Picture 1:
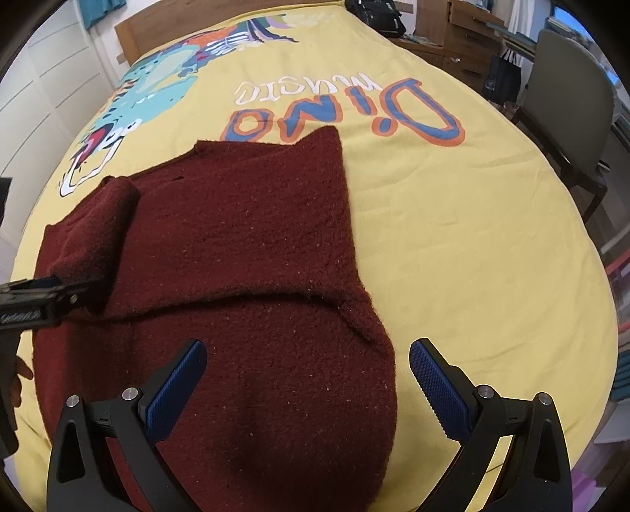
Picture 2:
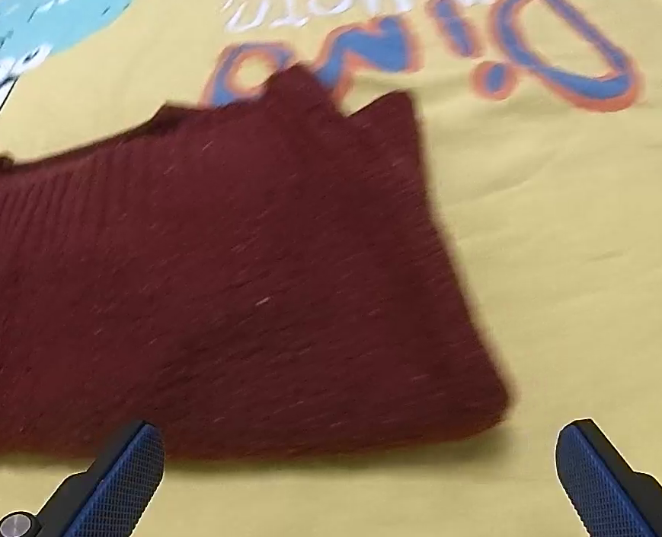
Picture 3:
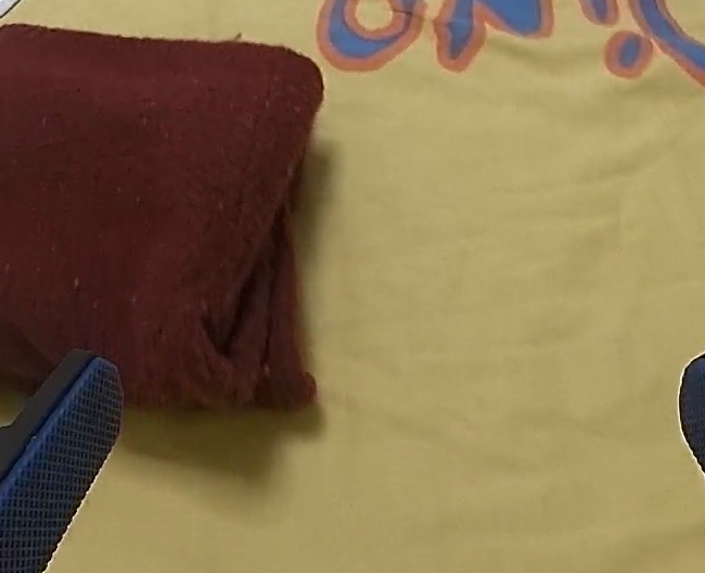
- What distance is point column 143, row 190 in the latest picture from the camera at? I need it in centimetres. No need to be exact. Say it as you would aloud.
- Thirty centimetres.
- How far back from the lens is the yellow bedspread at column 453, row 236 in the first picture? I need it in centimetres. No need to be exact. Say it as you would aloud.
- Twenty centimetres.
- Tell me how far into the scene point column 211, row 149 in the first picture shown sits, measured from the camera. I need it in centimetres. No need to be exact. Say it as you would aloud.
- Twenty-five centimetres.
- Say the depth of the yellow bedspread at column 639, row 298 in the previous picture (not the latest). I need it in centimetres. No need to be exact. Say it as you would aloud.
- Twenty-one centimetres.
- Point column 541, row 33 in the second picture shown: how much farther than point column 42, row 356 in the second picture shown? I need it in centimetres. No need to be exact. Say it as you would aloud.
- Fourteen centimetres.
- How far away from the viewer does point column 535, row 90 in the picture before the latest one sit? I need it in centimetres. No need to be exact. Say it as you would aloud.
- Twenty-nine centimetres.
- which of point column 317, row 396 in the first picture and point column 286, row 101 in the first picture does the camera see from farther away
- Point column 286, row 101 in the first picture.
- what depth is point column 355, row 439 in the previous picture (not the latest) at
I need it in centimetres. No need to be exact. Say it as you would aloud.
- Nineteen centimetres.
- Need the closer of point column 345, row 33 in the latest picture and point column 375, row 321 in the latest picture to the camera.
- Point column 375, row 321 in the latest picture.
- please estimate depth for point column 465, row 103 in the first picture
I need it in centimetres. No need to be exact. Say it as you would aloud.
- Thirty-two centimetres.
